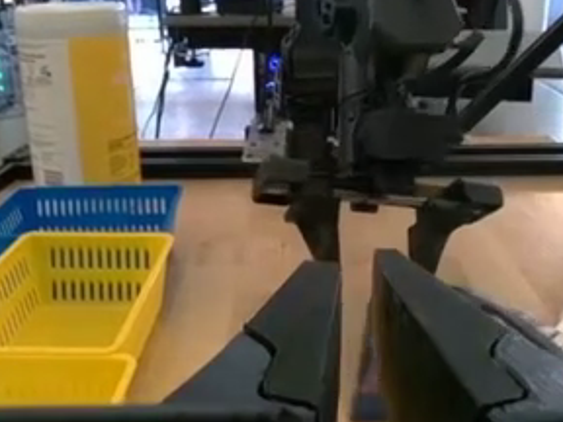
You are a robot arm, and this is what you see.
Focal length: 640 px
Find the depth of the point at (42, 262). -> approx. 459 mm
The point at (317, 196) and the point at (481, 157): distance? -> approx. 421 mm
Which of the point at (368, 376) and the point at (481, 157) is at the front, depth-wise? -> the point at (368, 376)
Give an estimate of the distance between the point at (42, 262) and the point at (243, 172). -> approx. 323 mm
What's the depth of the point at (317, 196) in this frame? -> approx. 403 mm
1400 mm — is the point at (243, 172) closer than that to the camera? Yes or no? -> yes
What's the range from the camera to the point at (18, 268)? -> approx. 439 mm
